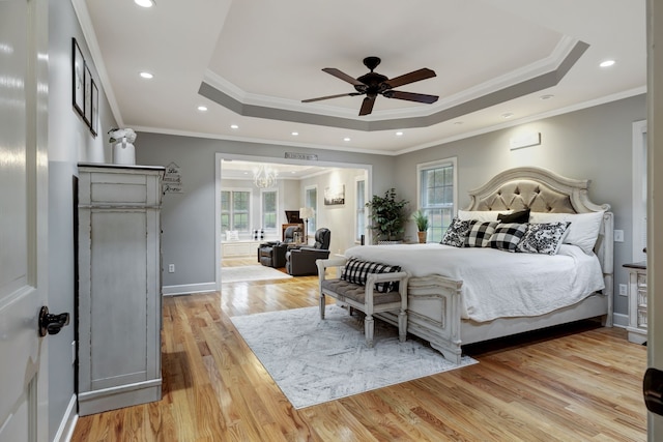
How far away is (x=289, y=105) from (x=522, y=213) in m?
3.18

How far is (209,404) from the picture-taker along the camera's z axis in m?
2.24

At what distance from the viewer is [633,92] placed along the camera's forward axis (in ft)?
11.9

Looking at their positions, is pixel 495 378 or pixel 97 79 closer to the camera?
pixel 495 378

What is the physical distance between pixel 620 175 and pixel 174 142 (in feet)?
18.2

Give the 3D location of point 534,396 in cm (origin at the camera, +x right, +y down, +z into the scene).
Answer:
(128, 112, 231)

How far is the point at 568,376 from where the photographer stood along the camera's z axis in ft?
8.54

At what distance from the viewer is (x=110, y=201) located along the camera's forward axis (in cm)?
215

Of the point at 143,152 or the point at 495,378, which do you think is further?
the point at 143,152

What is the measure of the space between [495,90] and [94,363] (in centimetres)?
450

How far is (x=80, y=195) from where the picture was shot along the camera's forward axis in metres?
2.10

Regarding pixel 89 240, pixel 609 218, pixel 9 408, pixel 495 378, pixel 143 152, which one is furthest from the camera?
pixel 143 152

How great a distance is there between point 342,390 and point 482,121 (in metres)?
3.99

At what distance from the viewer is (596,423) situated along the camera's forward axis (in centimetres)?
201

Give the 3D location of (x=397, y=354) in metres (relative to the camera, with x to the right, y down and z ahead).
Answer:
(0.54, 1.09, 2.98)

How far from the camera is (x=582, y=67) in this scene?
124 inches

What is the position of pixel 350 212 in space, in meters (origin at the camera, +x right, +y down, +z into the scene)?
(0.45, -0.20, 8.57)

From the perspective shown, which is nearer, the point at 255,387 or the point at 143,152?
the point at 255,387

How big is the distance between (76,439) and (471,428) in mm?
2091

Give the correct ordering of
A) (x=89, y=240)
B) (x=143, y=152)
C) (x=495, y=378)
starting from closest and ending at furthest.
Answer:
(x=89, y=240)
(x=495, y=378)
(x=143, y=152)

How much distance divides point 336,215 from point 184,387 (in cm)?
698

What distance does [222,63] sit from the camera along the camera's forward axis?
143 inches

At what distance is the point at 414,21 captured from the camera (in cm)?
285
